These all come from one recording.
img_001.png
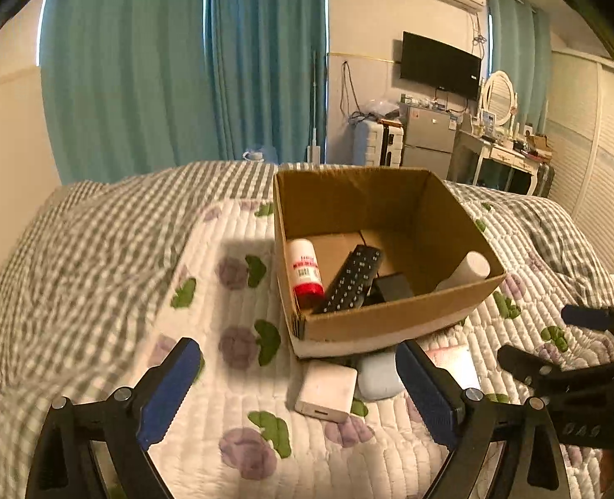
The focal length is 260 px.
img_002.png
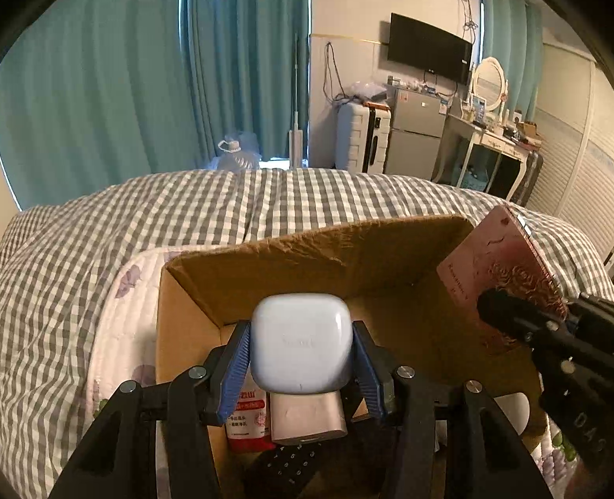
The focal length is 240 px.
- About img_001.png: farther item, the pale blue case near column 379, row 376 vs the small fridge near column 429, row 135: The small fridge
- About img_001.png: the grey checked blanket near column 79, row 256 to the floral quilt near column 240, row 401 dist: 29 cm
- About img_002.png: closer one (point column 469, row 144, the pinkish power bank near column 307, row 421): The pinkish power bank near column 307, row 421
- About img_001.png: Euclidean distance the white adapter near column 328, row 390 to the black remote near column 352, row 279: 14 cm
